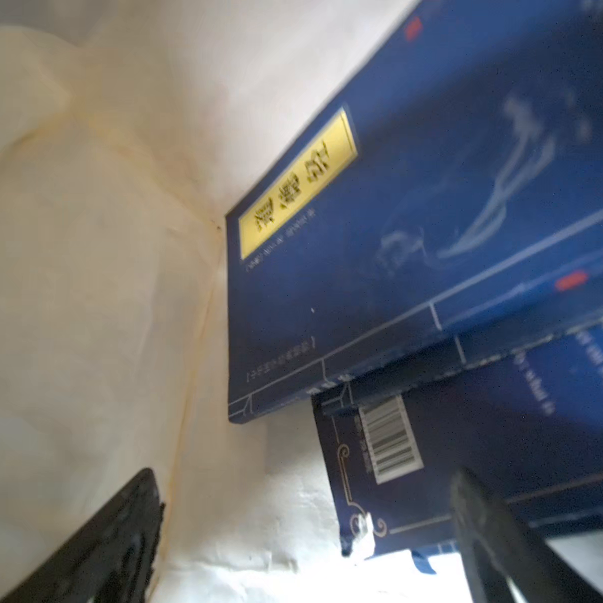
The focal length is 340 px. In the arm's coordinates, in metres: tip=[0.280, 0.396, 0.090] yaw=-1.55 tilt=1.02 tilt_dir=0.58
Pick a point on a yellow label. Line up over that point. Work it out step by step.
Yellow label: at (298, 185)
Where the gripper would land: (352, 475)
Offset right in the picture ≈ -0.027 m
Offset up in the picture ≈ 0.128 m
Picture right, in the arm's axes = (cos(yaw), sin(yaw)) = (cos(-1.55), sin(-1.55)) = (0.021, -1.000)
Picture up, in the arm's axes = (-sin(yaw), cos(yaw)) = (1.000, 0.021)
Move = offset right × picture right + offset up × picture up = -0.027 × (0.021, -1.000) + 0.128 × (1.000, 0.021) = (0.127, 0.030) m
Goal = tip + move = (0.280, 0.396) + (0.127, 0.030) = (0.407, 0.426) m
Length of the move = √(0.127² + 0.030²) = 0.130 m
Lined up before the move (within 0.02 m)? 0.130 ≥ 0.02, so no
